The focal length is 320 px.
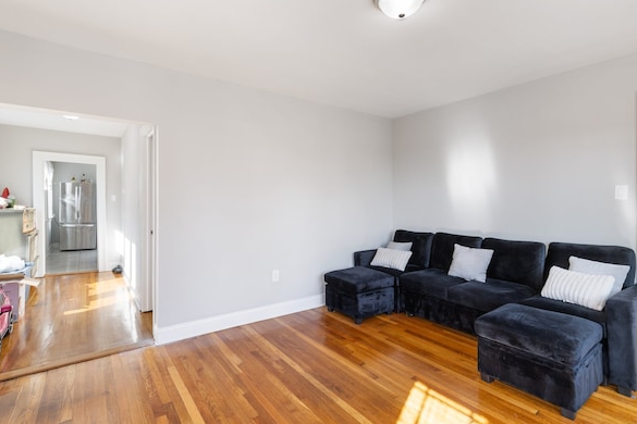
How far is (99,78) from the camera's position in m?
2.52

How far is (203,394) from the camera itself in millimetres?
2113

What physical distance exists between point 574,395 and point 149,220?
381 cm

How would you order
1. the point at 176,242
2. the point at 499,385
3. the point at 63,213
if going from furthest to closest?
the point at 63,213 > the point at 176,242 > the point at 499,385

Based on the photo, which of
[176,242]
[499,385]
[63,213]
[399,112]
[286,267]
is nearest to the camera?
[499,385]

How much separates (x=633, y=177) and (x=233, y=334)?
377 cm

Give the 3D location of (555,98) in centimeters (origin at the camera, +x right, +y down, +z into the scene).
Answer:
(228, -109, 312)

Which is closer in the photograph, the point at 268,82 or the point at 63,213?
the point at 268,82

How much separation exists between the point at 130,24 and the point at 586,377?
3.73 metres

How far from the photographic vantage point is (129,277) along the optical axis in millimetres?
4564

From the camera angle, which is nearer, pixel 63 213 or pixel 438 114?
pixel 438 114

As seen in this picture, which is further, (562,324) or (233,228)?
(233,228)

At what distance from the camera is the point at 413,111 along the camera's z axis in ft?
14.3

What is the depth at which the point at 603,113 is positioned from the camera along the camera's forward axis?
2864mm

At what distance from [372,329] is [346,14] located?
2.76 meters

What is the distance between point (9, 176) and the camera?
4837 millimetres

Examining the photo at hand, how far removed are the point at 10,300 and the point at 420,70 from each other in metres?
4.66

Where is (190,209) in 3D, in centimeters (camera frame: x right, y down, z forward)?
(-123, -3, 298)

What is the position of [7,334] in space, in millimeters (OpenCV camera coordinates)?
(-2938, 1155, 2894)

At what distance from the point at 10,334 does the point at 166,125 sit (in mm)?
2490

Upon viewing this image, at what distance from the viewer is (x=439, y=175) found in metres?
4.13

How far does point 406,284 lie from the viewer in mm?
3533

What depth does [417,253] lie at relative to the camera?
13.2ft
